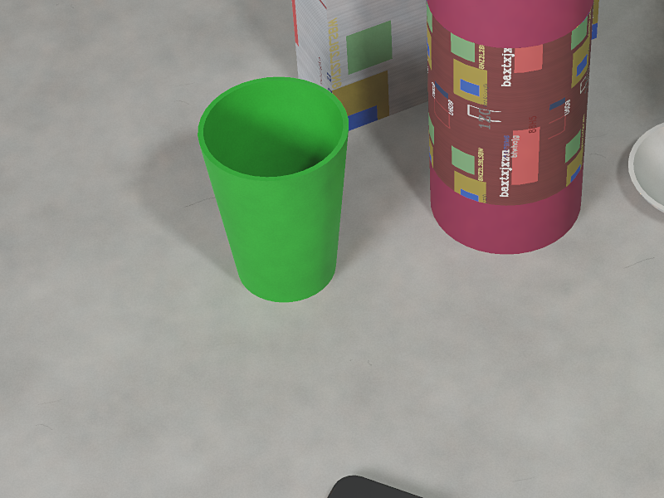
A straight line from the cup @ (281, 210) to pixel (297, 228) would be 20 mm long.
Measured from the camera, the cup @ (281, 210) is 1020 mm away.
The range from the camera to pixel (437, 412) is 1029 mm.
From the lens, pixel (546, 230) is about 1097 mm away.
Seen from the camera, of pixel (339, 197) and pixel (234, 79) the further one is pixel (234, 79).
From the look of it, pixel (623, 287) is 1082 mm from the camera.
In camera coordinates, pixel (337, 36) has a depth of 1122 mm.
